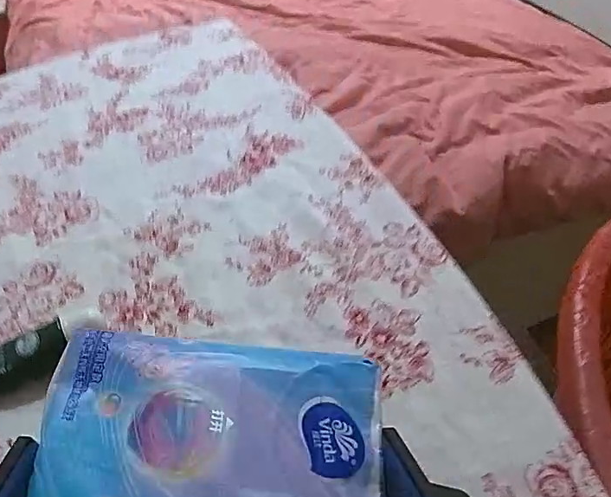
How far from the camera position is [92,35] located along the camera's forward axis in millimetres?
1154

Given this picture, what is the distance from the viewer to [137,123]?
0.986 ft

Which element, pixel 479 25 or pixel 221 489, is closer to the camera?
pixel 221 489

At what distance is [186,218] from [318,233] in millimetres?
58

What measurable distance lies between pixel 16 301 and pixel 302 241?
0.121 meters

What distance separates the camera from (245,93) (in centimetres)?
32.2

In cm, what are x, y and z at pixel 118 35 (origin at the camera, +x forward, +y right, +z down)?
(113.4, -41.4, -51.1)

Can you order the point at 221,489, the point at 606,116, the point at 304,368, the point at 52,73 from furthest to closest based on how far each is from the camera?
the point at 606,116 > the point at 52,73 > the point at 304,368 > the point at 221,489

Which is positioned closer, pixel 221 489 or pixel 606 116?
pixel 221 489

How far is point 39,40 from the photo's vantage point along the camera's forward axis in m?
1.201

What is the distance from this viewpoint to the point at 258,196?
24.7 cm

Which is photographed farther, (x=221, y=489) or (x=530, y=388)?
(x=530, y=388)

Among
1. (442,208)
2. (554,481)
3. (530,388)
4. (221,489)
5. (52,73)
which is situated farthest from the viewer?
(442,208)

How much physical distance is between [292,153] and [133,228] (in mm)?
91

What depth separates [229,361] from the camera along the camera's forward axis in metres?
0.111

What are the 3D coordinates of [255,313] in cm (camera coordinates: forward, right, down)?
(19.3, -1.8, 2.3)

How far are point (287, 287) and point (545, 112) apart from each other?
2.511 feet

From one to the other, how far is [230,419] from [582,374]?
0.497 ft

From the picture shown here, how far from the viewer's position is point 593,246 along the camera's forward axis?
0.797 ft

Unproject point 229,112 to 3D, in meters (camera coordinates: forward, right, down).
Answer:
(0.304, -0.042, -0.079)

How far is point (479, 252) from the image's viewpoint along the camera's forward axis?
2.266 feet

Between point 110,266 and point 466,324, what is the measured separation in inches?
5.64

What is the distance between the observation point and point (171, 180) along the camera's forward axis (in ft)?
0.839
